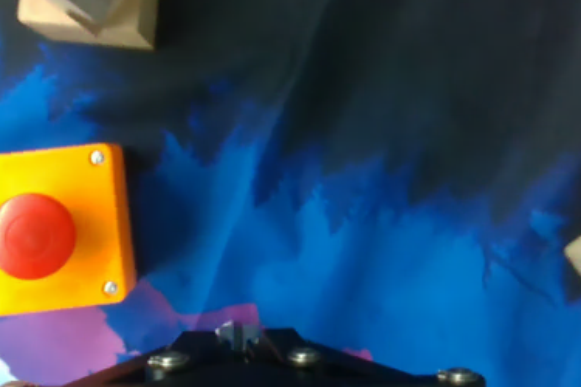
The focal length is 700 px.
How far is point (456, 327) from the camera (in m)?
0.401
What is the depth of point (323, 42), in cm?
40.3
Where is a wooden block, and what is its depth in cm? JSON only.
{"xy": [130, 27], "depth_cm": 34.6}
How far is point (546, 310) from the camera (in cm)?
40.1
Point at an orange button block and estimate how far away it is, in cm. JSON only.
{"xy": [45, 195], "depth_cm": 32.4}
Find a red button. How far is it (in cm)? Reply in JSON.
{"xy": [31, 228], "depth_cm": 31.8}
